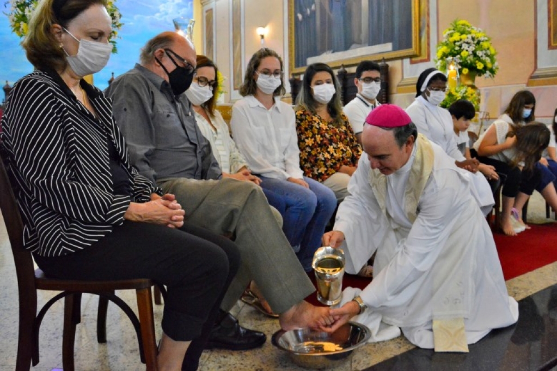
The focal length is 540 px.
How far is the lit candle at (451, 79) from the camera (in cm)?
541.8
